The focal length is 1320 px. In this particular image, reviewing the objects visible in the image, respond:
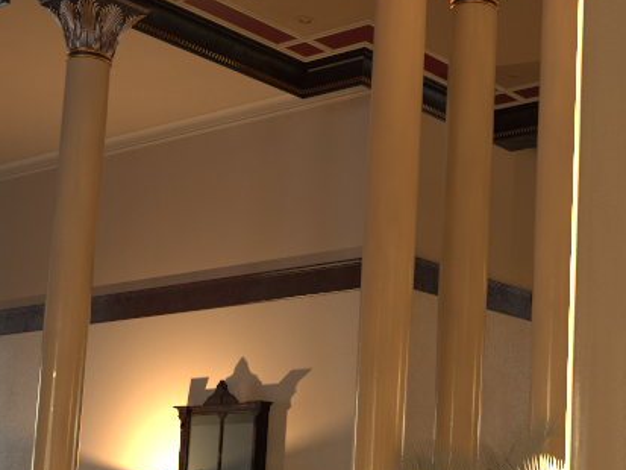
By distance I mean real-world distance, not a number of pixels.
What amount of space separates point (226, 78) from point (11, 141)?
4.06 meters

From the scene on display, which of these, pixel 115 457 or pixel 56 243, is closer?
pixel 56 243

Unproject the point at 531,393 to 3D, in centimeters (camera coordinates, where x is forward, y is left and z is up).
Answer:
(870, -148, -106)

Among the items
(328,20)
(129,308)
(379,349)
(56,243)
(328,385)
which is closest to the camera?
(379,349)

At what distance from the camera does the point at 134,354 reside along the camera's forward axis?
16.1 meters

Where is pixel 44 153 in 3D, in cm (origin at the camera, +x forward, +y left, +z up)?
(1800, 338, 100)

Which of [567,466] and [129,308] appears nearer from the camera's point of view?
[567,466]

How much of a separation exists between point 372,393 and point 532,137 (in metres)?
6.68

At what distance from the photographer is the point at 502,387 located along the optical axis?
47.7 feet

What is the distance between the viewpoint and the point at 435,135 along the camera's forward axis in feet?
46.5

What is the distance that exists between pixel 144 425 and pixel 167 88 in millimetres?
3843

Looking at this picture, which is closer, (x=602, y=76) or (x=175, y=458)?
(x=602, y=76)

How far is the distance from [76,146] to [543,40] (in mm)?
4140

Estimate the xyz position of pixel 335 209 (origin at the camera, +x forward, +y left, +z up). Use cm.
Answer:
(1427, -27, 26)

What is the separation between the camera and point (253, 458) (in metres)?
14.1

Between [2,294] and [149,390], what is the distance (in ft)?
11.0

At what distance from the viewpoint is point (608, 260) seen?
6.25ft

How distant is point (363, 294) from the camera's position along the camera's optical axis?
28.9ft

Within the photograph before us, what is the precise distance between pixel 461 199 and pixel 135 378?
7.45 meters

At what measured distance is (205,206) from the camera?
51.6 ft

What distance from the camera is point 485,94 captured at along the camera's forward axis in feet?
31.8

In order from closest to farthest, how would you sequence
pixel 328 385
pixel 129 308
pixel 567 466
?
1. pixel 567 466
2. pixel 328 385
3. pixel 129 308

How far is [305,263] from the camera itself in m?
14.4
